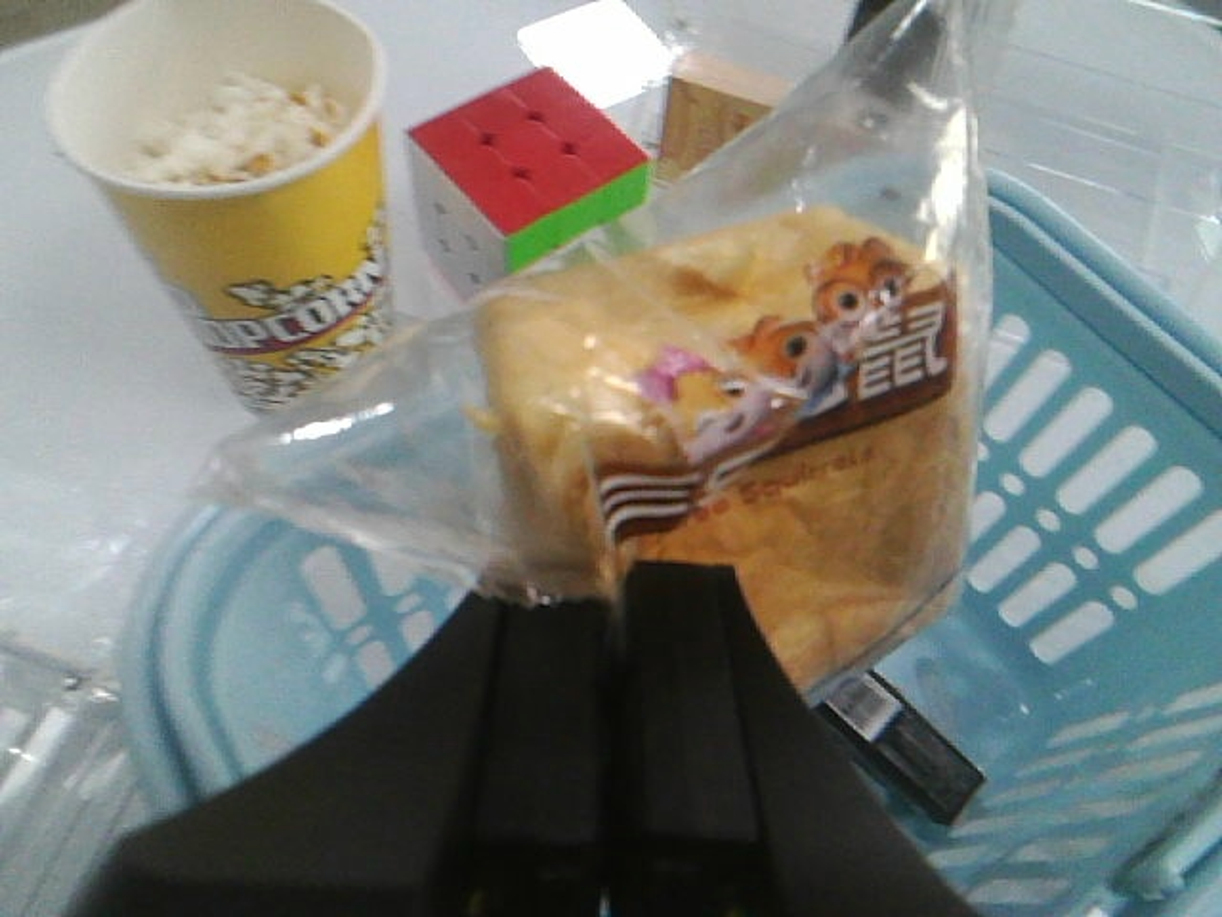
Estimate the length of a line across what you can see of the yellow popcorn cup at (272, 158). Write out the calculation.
Actual size ≈ 11.5 cm
Endpoints: (143, 253), (382, 79)
Size in pixels = √((382 − 143)² + (253 − 79)²) = 296 px
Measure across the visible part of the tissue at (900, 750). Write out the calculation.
Actual size ≈ 2.6 cm
Endpoints: (879, 772), (929, 721)
Size in pixels = √((929 − 879)² + (772 − 721)²) = 71 px
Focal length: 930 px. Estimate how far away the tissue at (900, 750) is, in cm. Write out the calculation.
Depth = focal length × actual size ÷ size in pixels = 930 × 2.6 ÷ 71 = 34.1 cm
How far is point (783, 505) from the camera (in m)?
0.13
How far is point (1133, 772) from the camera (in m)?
0.28
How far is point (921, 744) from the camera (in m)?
0.34
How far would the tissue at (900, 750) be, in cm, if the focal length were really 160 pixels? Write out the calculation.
Depth = focal length × actual size ÷ size in pixels = 160 × 2.6 ÷ 71 = 5.9 cm
